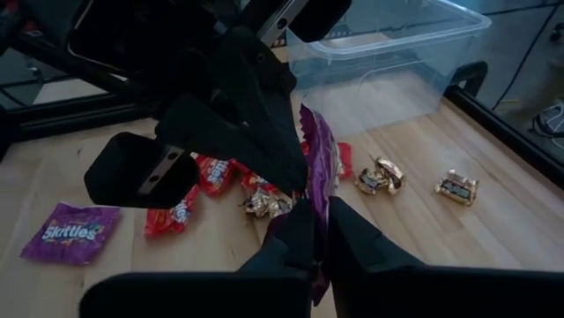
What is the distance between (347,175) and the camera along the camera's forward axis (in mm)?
382

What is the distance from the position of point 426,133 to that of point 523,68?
2633mm

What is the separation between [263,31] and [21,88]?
8.907ft

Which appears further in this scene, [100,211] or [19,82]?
[19,82]

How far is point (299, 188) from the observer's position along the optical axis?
12.5 cm

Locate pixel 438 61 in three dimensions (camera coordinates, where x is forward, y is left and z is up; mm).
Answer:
(390, -212, 135)

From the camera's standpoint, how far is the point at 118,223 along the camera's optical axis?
13.43 inches

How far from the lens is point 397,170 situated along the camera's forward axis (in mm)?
365

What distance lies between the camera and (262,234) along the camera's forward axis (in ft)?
1.076

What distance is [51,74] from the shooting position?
201.7cm

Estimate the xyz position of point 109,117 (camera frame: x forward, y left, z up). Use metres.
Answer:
(0.468, 0.287, 0.069)

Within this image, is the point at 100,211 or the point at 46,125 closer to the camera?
the point at 100,211

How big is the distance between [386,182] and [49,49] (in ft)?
1.578

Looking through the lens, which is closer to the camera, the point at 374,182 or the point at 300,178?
the point at 300,178

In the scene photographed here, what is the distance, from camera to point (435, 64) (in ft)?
1.290

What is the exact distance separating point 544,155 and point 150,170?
48.4 centimetres

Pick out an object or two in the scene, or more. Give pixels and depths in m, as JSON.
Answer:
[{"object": "purple foil", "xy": [319, 177], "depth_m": 0.104}]

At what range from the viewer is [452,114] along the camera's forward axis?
1.572 feet
